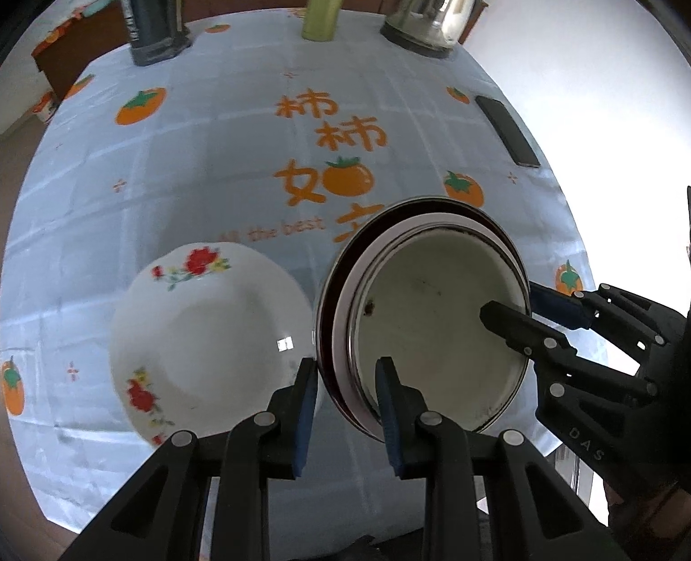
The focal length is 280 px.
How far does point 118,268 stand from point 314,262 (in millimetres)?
207

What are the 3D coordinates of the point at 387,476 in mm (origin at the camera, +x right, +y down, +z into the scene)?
(40, 184, 212)

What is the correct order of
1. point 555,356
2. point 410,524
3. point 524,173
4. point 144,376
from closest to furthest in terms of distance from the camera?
point 555,356 < point 144,376 < point 410,524 < point 524,173

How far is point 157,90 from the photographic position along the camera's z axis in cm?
27.9

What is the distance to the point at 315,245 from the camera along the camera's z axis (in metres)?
0.26

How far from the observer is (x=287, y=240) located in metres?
0.25

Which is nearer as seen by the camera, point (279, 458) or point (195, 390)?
point (279, 458)

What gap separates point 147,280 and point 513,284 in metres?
0.26

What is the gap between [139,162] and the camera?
245 mm

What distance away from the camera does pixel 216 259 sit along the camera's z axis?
19.9 centimetres

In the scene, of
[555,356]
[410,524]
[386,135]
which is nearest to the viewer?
[555,356]

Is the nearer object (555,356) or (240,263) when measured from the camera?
(555,356)

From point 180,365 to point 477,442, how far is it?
21.8cm

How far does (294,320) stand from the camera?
0.656 ft

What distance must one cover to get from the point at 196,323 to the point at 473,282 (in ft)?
0.68

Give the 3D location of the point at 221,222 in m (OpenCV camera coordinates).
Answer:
(-0.120, -0.057, 0.246)

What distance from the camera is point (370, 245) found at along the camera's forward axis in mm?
114

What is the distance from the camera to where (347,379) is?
4.28 inches

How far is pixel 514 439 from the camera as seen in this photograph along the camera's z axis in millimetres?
59

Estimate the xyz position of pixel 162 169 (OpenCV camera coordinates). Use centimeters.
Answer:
(-20.8, -13.1, 24.9)

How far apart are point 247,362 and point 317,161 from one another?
0.21 m

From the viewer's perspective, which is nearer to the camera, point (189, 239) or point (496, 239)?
point (496, 239)

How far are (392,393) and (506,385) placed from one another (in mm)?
93
